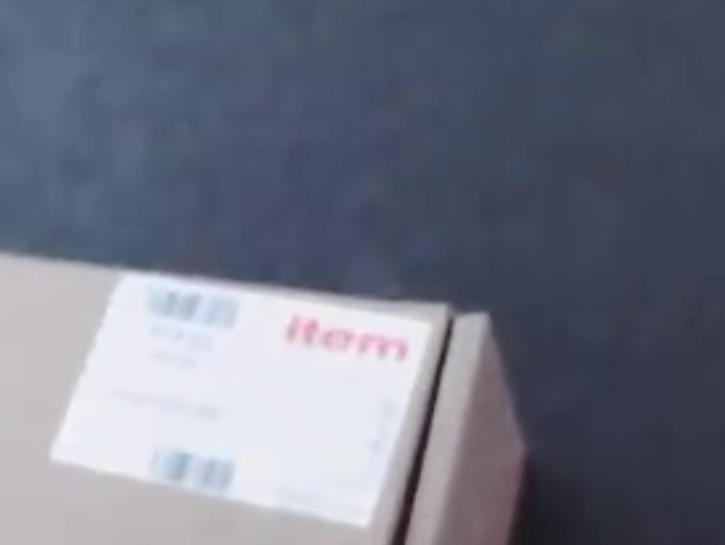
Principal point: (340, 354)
x, y, z in m of the white label relative to the camera (x right, y down, z forward)? -0.020, 0.007, 0.293
